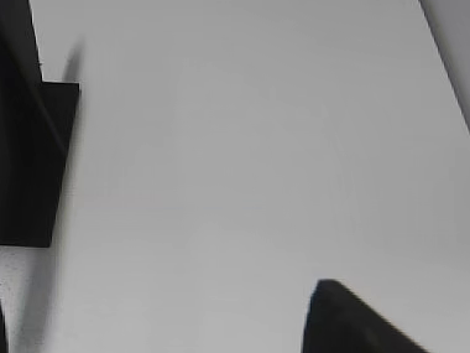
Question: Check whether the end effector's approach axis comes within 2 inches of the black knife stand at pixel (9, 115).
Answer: no

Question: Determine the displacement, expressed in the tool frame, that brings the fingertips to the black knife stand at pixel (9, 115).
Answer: 3.6 inches left, 1.4 inches down and 10.9 inches forward

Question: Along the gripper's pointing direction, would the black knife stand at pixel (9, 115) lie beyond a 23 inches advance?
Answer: no

